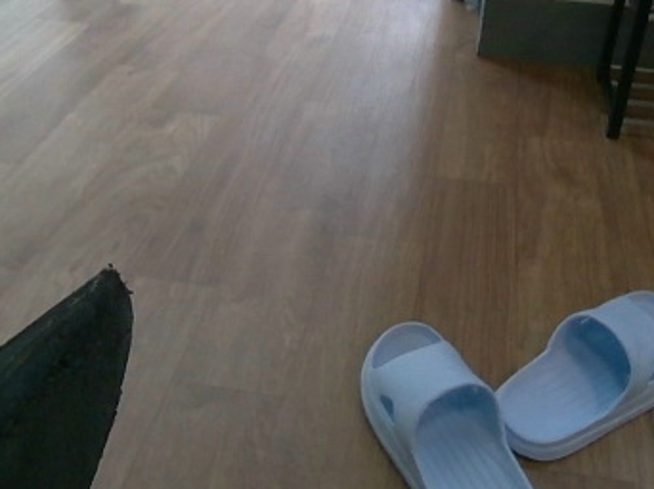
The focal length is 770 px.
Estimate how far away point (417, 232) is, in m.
0.901
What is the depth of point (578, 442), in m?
0.651
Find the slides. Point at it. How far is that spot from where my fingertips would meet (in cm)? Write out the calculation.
Where the fingertips would meet: at (431, 297), depth ≈ 10.2 cm
Slides: at (450, 447), depth ≈ 62.3 cm
Ahead = object depth - fingertip depth = 62.3 - 10.2 = 52.1 cm
Right of the fingertips ≈ 6.1 cm
Down from the fingertips ≈ 23.4 cm
Straight-line distance = √(ahead² + right² + down²) = √(52.1² + 6.1² + 23.4²) = 57.4 cm
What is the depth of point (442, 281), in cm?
83.3
